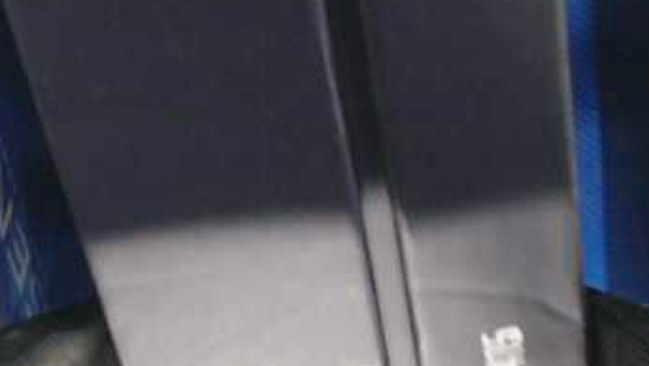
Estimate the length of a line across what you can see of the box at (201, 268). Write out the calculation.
True size ≈ 2.9 cm
Opposite edges: (99, 288), (362, 239)
Size in pixels = √((362 − 99)² + (288 − 239)²) = 268 px
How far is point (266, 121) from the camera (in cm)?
12.3
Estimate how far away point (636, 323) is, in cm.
13.5
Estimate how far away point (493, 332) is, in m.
0.14
